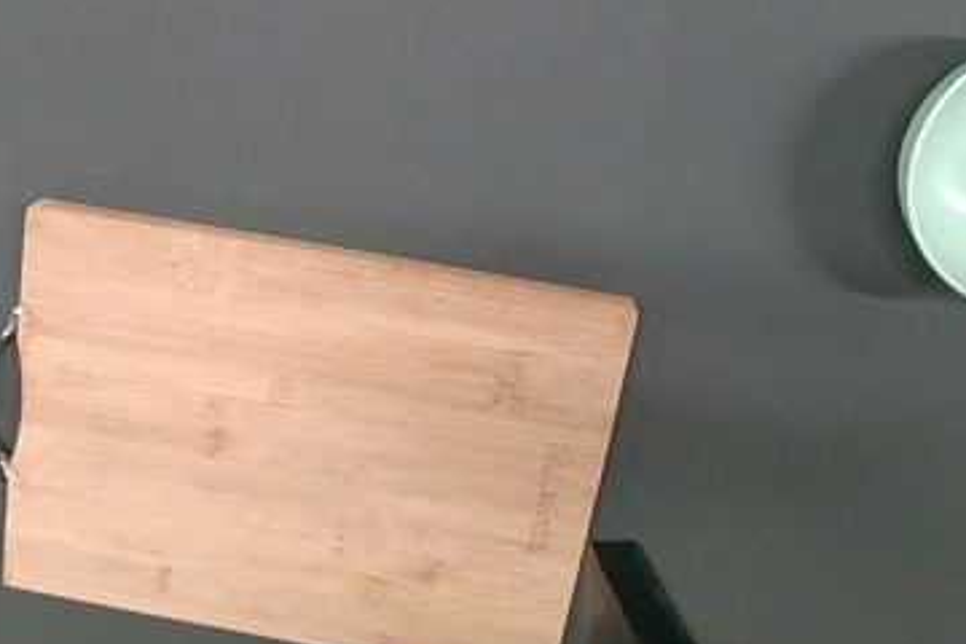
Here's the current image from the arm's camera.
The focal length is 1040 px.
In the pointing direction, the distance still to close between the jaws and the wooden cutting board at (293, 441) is forty-one centimetres.
